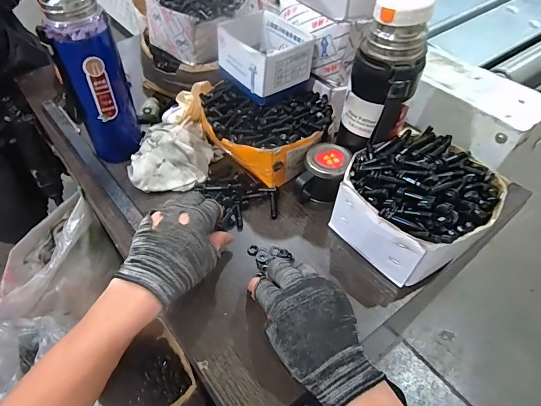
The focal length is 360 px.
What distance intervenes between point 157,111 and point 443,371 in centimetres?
99.1

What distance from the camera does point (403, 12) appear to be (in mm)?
372

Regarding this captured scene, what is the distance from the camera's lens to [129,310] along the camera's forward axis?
0.31m

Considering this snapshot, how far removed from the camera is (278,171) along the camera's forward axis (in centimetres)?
50.0

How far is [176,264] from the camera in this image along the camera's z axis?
33.8cm

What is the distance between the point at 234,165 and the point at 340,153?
0.514 feet

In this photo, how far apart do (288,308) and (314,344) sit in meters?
0.04

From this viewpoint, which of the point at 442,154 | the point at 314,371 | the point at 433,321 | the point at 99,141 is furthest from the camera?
the point at 433,321

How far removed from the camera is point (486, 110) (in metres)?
0.55

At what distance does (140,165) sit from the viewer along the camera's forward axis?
500 mm

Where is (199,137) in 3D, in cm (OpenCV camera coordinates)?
(-11.4, -10.3, 56.0)

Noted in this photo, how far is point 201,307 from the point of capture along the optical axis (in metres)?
0.40

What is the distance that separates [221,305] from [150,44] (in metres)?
0.50

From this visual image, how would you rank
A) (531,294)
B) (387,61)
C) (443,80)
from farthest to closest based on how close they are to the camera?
1. (531,294)
2. (443,80)
3. (387,61)

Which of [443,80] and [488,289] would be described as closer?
[443,80]

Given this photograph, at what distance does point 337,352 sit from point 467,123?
41.7 centimetres

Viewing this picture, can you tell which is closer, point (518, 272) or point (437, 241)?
point (437, 241)

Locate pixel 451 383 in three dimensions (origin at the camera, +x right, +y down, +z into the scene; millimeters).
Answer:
(477, 481, 990)

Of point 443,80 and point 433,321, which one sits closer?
point 443,80

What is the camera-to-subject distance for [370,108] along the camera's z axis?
0.45 meters

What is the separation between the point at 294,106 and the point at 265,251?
0.678 ft

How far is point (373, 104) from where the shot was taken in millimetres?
444

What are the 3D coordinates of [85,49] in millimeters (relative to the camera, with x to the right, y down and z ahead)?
(-230, -190, 430)
